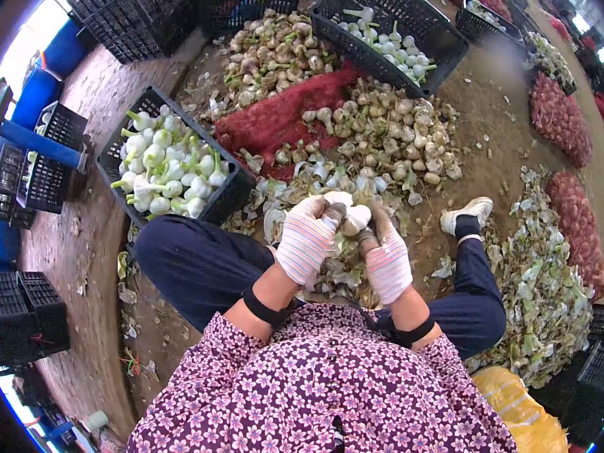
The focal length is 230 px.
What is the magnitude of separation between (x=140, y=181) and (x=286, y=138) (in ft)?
1.48

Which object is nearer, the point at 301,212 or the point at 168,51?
the point at 301,212

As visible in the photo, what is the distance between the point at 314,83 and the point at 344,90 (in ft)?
0.44

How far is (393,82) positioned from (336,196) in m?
0.59

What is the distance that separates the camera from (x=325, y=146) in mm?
729

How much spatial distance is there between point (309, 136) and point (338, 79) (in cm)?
22.2

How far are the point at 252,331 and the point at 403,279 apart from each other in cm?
23.1

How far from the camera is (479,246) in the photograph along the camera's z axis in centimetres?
53.9

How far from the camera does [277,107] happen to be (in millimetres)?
664

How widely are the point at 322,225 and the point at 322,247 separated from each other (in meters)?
0.03

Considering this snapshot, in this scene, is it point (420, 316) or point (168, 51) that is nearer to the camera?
point (420, 316)

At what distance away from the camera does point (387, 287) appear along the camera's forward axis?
316 mm

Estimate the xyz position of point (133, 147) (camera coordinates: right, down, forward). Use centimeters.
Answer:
(-45.8, -20.8, 48.0)

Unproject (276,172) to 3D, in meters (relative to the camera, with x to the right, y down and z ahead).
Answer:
(-0.082, -0.170, 0.721)

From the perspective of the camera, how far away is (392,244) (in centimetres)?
31.6

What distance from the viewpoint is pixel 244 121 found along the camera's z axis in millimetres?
693

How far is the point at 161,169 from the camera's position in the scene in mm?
519

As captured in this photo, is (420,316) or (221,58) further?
(221,58)

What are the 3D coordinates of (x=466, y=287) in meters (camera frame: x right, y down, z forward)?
(0.413, 0.158, 0.469)

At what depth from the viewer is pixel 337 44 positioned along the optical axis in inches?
23.03

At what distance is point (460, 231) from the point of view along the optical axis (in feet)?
2.04
